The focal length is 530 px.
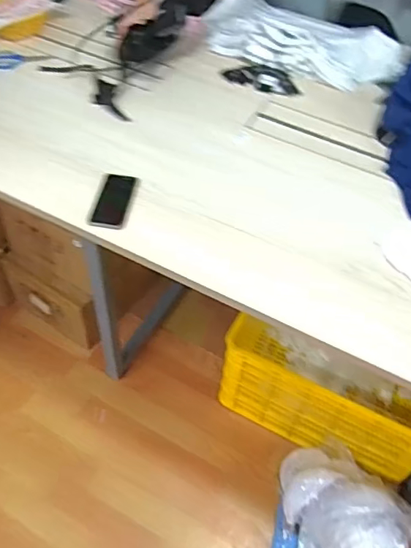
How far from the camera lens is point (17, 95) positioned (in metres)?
1.421

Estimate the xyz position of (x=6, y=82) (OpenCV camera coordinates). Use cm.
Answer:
(-54.6, -52.3, 144.9)

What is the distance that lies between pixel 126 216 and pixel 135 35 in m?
0.630

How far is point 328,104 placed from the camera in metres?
1.494

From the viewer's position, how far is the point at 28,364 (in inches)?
68.60

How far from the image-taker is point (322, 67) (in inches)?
59.96

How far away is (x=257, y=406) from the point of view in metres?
1.593

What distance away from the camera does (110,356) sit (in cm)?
160.0

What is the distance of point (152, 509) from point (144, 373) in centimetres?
45.3

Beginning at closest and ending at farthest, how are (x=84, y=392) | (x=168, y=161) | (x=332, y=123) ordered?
(x=168, y=161)
(x=332, y=123)
(x=84, y=392)

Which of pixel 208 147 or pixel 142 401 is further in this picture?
pixel 142 401

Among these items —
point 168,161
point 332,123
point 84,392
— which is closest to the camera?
point 168,161

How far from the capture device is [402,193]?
1.263 meters

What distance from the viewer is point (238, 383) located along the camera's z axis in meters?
1.537

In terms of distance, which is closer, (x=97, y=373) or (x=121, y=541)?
(x=121, y=541)

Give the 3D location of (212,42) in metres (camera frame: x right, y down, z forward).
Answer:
(0.021, -0.721, 1.652)

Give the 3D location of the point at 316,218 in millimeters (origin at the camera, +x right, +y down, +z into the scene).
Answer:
(260, -129, 1241)

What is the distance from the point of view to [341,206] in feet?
4.135

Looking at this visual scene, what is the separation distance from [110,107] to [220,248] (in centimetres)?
64.2

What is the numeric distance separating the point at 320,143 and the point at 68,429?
111.4cm

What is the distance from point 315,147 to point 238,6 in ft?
2.298

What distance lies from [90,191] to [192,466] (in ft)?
2.924

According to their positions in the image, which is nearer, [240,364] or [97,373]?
[240,364]
